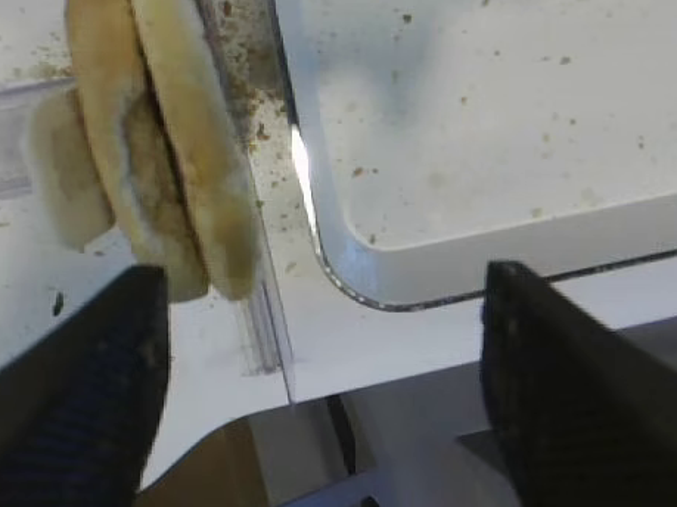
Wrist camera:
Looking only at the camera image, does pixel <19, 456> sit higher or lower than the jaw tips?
Pixel <19, 456> is lower in the camera image.
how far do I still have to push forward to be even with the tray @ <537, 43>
About 133mm along the axis.
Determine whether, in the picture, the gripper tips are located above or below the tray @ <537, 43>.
In the picture, the gripper tips are below the tray @ <537, 43>.
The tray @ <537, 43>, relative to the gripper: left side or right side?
Right, judging by the image.
